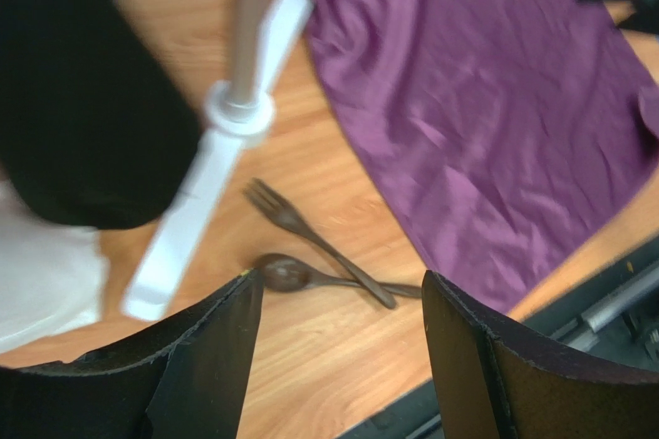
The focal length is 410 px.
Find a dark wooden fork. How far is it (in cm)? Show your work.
Position in the image: (270, 202)
Edge pixels: (246, 186), (393, 297)
Size in pixels = √((393 - 246)² + (297 - 186)²) = 184 px
True size ≈ 16.0 cm
Distance = focal length × true size / size in pixels = 410 × 16.0 / 184 = 35.7 cm
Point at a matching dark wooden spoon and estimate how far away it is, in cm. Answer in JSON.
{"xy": [292, 276], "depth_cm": 33.0}
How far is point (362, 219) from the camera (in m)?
0.38
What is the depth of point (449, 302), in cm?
11.1
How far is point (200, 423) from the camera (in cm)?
8.6
